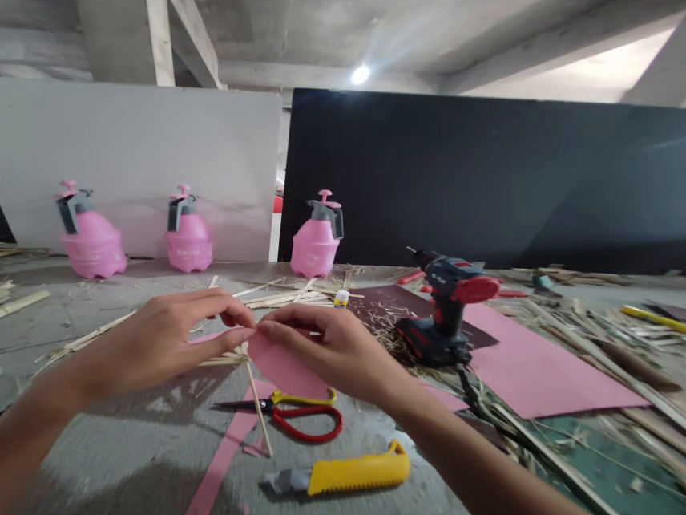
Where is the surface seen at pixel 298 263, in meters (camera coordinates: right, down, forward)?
(-0.125, 0.021, 0.710)

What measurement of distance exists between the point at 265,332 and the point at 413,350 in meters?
0.37

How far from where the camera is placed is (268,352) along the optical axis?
20.6 cm

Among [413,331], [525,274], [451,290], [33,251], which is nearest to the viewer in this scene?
[451,290]

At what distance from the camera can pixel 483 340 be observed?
0.57 meters

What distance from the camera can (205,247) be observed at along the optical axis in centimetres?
62.3

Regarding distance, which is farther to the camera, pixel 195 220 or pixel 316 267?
pixel 316 267

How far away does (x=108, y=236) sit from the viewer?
491mm

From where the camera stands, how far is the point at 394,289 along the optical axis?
0.75 meters

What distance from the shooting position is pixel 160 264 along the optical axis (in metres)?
0.67

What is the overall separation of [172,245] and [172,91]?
50.5 centimetres

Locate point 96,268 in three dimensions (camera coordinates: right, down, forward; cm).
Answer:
(-61.9, 3.6, 49.5)

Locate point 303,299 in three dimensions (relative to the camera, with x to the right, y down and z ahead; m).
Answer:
(-0.095, 0.135, 0.610)

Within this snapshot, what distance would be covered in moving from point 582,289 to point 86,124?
4.919ft

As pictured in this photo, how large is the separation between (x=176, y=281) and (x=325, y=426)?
524 millimetres

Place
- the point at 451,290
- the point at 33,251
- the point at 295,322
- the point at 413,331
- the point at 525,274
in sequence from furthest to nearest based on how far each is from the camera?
the point at 525,274
the point at 33,251
the point at 413,331
the point at 451,290
the point at 295,322

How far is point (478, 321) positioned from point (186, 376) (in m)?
0.58

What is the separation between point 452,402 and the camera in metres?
0.41

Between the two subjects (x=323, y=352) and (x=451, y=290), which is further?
(x=451, y=290)

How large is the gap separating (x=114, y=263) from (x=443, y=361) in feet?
2.54

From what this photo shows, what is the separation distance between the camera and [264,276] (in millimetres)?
697

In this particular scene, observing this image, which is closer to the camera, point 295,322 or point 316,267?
point 295,322

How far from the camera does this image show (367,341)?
0.21 m
